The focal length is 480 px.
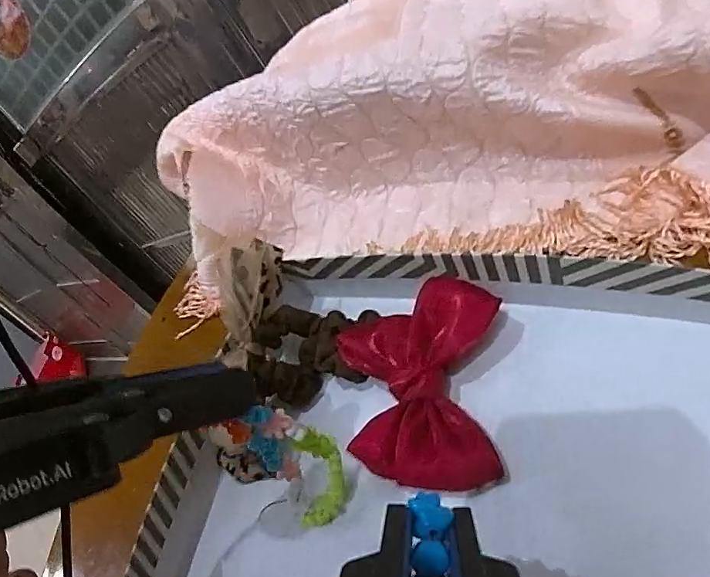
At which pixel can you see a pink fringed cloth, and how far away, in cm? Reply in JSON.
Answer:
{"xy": [596, 87], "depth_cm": 25.3}

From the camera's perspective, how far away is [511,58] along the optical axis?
26.0 cm

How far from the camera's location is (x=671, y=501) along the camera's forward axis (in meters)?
0.141

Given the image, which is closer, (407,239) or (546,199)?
(546,199)

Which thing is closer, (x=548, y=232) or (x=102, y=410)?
(x=102, y=410)

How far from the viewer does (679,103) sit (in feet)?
0.727

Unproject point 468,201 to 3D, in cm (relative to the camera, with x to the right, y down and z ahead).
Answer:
(7.5, -6.1, 31.3)

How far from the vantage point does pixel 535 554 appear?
155 millimetres

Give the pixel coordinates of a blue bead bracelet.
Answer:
(429,566)

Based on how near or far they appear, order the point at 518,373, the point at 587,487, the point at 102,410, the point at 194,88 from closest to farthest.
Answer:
the point at 102,410
the point at 587,487
the point at 518,373
the point at 194,88

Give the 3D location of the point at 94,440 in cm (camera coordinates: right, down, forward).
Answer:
(-6.6, 3.3, 10.1)

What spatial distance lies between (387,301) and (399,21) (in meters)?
0.206

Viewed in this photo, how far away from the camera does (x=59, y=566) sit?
30.3 centimetres

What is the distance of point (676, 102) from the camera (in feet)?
0.729

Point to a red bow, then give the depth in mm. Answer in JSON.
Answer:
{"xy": [421, 396], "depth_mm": 211}

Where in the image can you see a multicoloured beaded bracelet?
[294,454]

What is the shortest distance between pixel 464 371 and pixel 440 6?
268 millimetres

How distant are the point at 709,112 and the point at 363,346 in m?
0.246

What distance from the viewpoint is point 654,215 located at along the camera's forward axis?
0.227m

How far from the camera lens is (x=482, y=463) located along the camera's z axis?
0.182 m

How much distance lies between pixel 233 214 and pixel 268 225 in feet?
0.101
